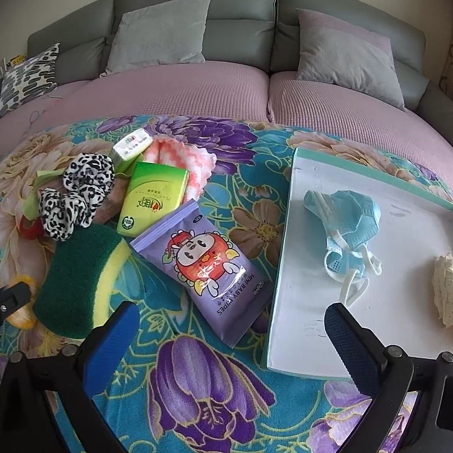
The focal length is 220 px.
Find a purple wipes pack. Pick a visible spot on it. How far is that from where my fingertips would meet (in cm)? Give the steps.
Where the fingertips would meet: pixel (232, 299), depth ≈ 12.9 cm
Purple wipes pack: pixel (229, 290), depth ≈ 15.1 cm
Forward = object depth − fingertip depth = 15.1 − 12.9 = 2.2 cm
Right of the fingertips ≈ -0.2 cm
Down from the fingertips ≈ -0.1 cm
Straight-line distance = √(forward² + right² + down²) = √(2.2² + (-0.2)² + (-0.1)²) = 2.2 cm
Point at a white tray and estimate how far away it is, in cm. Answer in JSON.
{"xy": [400, 311], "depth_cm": 15.0}
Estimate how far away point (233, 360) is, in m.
0.14
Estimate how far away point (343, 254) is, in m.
0.16
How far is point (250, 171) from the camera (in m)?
0.25
